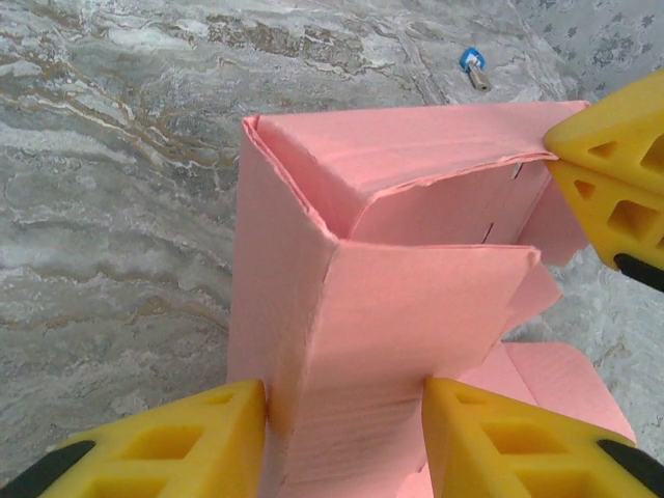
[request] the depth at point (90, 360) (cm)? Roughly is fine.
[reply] 13
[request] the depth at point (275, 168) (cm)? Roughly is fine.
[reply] 8
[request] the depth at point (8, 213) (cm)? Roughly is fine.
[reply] 14
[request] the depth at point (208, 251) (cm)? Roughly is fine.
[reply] 17
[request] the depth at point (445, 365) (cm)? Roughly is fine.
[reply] 9
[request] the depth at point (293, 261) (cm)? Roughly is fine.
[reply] 7
